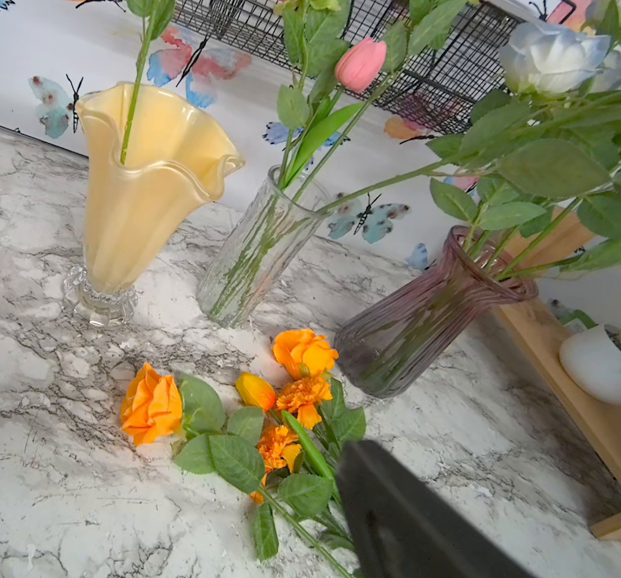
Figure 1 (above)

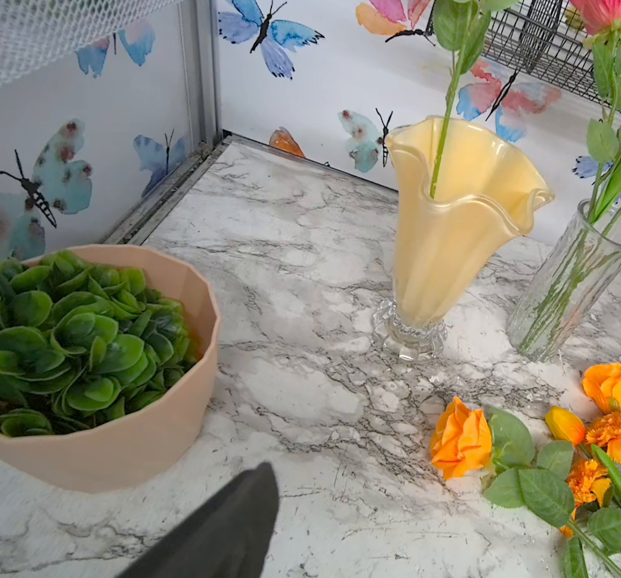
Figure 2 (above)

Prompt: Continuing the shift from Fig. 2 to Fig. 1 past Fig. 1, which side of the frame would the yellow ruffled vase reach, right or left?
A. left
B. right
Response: A

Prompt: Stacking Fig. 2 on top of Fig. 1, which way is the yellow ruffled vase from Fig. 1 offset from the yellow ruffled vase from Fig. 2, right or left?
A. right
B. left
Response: B

